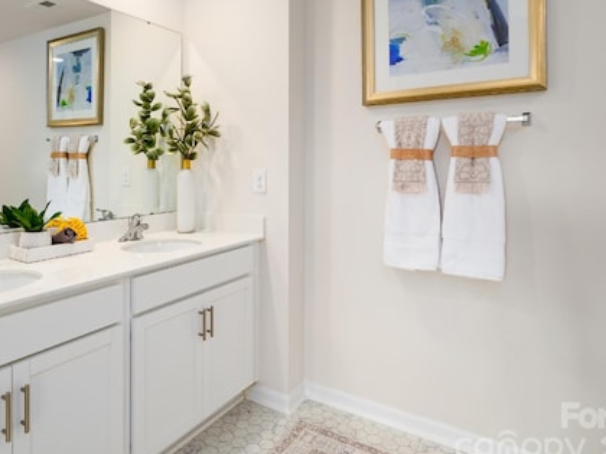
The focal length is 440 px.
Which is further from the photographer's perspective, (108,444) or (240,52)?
(240,52)

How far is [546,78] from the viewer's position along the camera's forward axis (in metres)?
1.78

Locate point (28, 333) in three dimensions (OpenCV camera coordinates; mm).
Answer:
(-747, 290, 1122)

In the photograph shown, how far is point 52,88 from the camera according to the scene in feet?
5.82

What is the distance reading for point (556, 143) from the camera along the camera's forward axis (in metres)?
1.79

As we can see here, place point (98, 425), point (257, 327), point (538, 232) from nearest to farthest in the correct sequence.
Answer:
point (98, 425)
point (538, 232)
point (257, 327)

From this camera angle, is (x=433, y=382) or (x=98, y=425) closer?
(x=98, y=425)

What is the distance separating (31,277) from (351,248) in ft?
4.63

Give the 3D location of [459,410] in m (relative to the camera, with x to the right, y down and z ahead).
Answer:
(0.67, 0.80, 2.02)

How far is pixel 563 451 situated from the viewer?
1842mm

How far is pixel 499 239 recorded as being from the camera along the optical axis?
1818mm

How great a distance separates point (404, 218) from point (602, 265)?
705 mm

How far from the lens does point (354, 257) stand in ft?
7.27

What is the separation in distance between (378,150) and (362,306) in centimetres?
75

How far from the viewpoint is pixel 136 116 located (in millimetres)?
2161

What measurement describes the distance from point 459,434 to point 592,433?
1.55 ft

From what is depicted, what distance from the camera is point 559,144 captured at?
5.87ft

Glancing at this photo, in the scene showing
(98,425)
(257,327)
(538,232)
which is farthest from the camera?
(257,327)

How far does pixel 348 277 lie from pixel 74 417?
1371 millimetres

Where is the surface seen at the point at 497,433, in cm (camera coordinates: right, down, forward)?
(80, 86, 195)

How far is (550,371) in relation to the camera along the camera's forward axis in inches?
72.7

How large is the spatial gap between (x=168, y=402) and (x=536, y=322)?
4.80 ft
